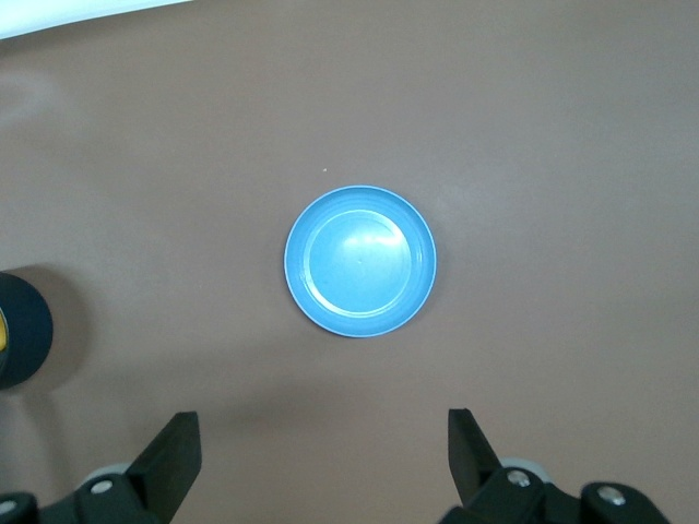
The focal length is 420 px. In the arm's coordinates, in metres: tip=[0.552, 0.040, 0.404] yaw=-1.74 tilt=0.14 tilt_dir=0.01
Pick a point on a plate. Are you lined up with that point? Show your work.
Plate: pixel (360, 261)
Where the gripper would land: (349, 315)
Error right in the picture ≈ 0.016 m
Error up in the picture ≈ 0.072 m
Picture right, in the arm's axes = (cos(yaw), sin(yaw)) = (cos(-1.74), sin(-1.74)) = (-0.168, -0.986)
Picture up, in the arm's axes = (-sin(yaw), cos(yaw)) = (0.986, -0.168)
Move = error right · picture right + error up · picture up = 0.016 · (-0.168, -0.986) + 0.072 · (0.986, -0.168) = (0.068, -0.028) m
Goal = tip + move = (0.552, 0.040) + (0.068, -0.028) = (0.620, 0.012) m
Distance to move = √(0.068² + (-0.028)²) = 0.074 m
Lined up (within 0.02 m)? 0.074 ≥ 0.02, so no
